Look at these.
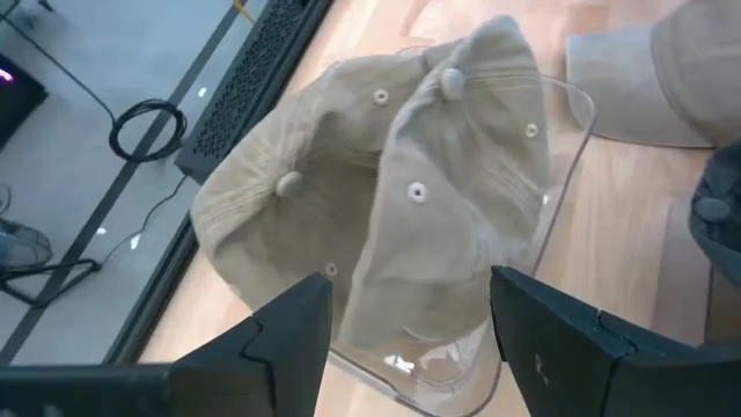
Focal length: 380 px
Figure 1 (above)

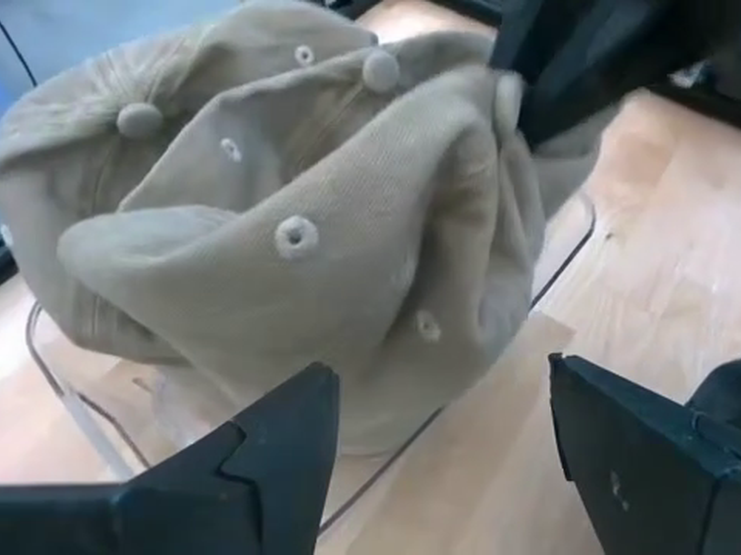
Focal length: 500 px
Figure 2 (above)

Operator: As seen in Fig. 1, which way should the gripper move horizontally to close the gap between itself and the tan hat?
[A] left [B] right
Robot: [B] right
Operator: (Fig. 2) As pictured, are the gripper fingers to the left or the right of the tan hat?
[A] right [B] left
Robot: [A] right
